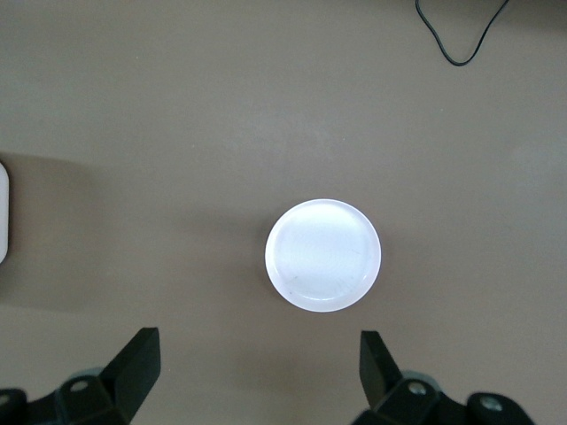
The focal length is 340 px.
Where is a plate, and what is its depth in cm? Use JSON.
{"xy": [323, 251], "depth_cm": 56.4}
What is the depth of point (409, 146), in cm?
54.6
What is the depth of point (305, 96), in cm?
54.1
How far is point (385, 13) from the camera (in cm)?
52.5
